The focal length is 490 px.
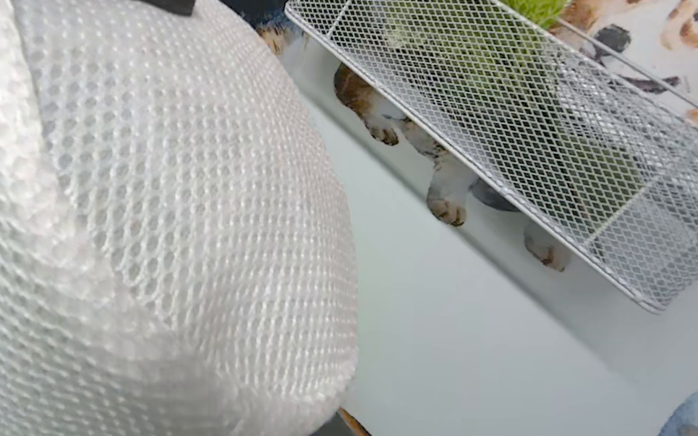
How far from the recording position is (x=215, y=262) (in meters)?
0.106

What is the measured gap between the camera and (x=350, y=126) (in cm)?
62.6

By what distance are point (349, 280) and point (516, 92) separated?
0.318 meters

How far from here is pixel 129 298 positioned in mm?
88

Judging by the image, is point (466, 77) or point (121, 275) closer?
point (121, 275)

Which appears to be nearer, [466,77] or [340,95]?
[466,77]

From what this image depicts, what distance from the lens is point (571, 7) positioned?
52.3 cm

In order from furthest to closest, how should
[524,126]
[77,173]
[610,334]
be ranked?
[610,334] > [524,126] > [77,173]

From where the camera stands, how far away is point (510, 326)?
1.956 ft

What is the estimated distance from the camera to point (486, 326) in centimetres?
60.4

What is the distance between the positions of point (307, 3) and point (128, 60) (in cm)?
41.4

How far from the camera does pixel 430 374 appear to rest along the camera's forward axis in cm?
63.3

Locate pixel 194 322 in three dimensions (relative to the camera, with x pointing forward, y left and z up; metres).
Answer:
(0.099, 0.033, -0.021)

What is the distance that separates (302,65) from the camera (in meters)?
0.638

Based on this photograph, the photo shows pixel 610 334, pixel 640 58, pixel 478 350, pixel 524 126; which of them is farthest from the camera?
pixel 478 350

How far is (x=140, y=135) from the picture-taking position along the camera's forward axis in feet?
0.316

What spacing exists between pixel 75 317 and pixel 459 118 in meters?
0.415

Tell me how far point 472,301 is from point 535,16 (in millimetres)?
300

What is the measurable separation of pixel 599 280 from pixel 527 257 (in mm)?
61

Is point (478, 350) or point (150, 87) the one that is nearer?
point (150, 87)

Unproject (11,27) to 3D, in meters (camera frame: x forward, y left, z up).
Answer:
(0.080, 0.065, 0.035)

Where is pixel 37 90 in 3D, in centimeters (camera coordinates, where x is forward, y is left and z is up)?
(8.2, 6.0, 2.3)
